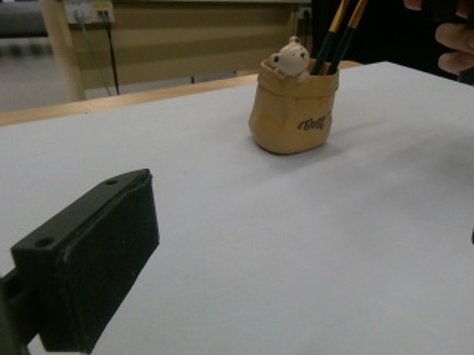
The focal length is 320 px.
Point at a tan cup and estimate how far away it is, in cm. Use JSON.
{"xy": [291, 114], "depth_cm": 29.2}
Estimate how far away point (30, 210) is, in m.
0.223
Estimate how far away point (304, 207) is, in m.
0.251
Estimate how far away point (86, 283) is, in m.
0.062
